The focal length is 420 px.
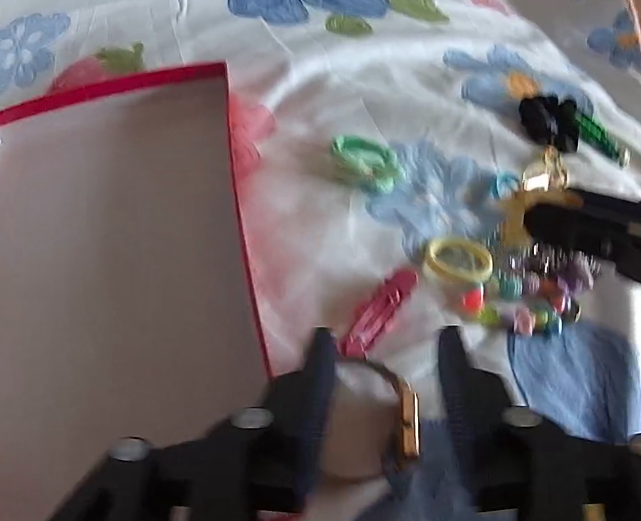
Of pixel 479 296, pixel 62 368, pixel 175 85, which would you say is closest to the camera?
pixel 62 368

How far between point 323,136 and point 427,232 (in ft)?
0.326

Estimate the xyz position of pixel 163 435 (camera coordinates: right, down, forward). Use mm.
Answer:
(-73, 79, 168)

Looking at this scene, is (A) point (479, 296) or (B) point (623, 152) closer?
(A) point (479, 296)

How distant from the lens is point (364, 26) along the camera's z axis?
0.374 meters

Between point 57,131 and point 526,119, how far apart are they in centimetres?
38.0

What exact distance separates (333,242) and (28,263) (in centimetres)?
18.8

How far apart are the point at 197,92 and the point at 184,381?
20.6 cm

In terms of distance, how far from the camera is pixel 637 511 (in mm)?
44

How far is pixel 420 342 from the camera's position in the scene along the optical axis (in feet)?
0.668

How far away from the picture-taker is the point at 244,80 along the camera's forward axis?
29.9 cm

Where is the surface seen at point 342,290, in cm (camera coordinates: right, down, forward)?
(1.1, 1.6, 21.9)

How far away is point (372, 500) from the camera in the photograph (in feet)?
0.512

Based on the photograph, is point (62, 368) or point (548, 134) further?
point (548, 134)

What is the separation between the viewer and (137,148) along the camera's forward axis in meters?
0.259

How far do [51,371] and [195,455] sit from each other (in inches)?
6.28

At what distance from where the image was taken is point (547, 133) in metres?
0.298

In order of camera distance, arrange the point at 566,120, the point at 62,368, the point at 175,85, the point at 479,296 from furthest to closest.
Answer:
1. the point at 566,120
2. the point at 175,85
3. the point at 479,296
4. the point at 62,368

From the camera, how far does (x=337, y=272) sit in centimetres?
22.5

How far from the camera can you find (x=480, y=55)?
15.26 inches

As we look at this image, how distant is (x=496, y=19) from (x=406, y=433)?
0.542m

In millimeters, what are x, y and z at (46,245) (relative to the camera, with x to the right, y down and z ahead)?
(-170, -6, 217)

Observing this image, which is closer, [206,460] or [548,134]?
[206,460]
